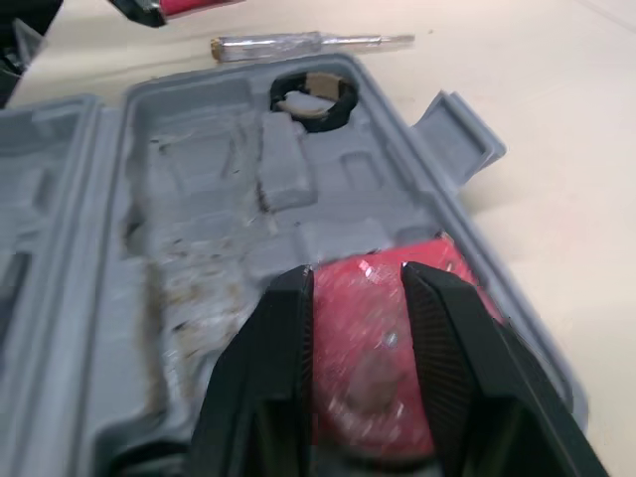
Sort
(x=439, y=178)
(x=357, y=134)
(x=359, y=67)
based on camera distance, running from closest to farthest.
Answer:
(x=439, y=178), (x=357, y=134), (x=359, y=67)

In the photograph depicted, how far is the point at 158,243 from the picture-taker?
0.139m

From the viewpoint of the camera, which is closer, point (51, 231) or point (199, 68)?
point (51, 231)

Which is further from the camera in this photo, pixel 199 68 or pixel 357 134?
pixel 199 68

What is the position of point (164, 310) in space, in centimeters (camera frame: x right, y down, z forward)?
(-4.7, 2.2, 12.0)

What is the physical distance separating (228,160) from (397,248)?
0.294 feet

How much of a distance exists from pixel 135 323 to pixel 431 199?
0.102 meters

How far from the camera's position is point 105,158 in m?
0.164

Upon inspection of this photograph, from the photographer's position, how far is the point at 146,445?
0.094 metres

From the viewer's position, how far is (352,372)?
91mm

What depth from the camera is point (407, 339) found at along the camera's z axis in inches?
3.72

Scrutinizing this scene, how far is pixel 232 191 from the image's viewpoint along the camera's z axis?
0.511 ft

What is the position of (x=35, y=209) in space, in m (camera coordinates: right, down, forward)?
(-0.110, -0.012, 0.151)

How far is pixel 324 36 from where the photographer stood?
10.30 inches

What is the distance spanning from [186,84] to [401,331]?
0.555 feet

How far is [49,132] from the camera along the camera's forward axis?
0.188m

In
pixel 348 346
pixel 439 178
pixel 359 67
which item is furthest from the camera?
pixel 359 67

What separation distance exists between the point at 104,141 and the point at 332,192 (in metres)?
0.106

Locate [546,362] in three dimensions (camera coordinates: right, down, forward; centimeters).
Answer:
(5.4, 2.9, 9.0)

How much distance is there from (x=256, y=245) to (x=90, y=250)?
5.5 centimetres

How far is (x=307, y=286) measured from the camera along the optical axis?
8.9 centimetres

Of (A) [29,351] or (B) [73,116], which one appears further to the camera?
(B) [73,116]

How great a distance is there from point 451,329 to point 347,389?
0.033 metres
